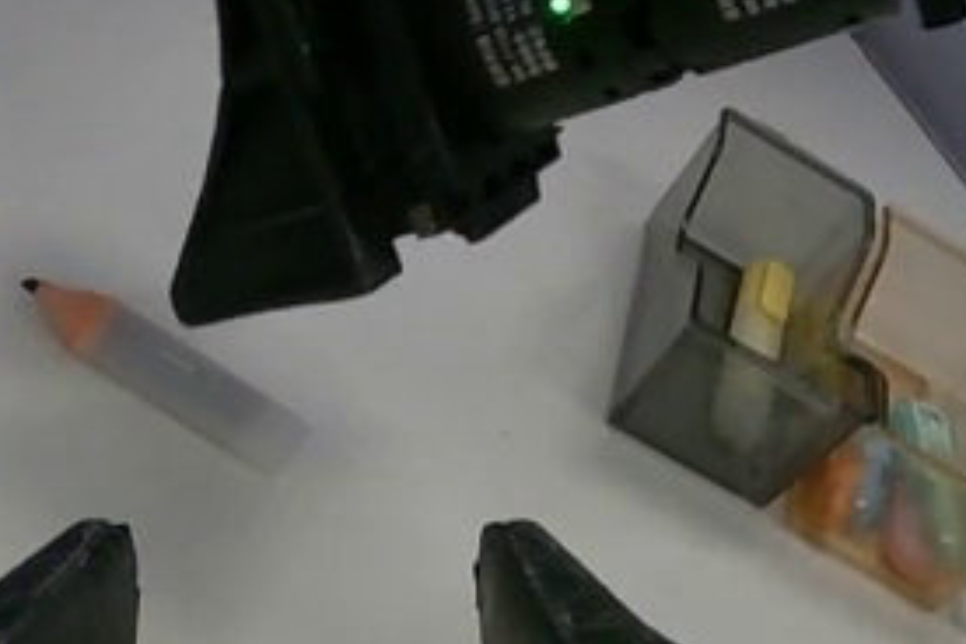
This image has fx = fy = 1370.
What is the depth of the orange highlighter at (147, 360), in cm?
43.4
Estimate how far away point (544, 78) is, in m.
0.324
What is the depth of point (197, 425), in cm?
43.4
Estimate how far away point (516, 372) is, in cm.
52.1
